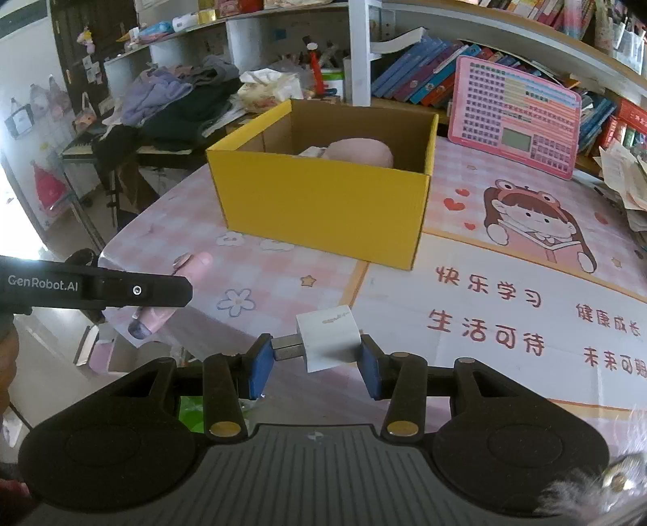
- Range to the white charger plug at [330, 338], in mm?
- About 131 millimeters
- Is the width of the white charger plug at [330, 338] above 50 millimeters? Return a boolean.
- False
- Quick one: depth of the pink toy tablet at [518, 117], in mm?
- About 486 millimeters
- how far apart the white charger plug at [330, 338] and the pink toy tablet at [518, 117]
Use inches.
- About 26.5 inches
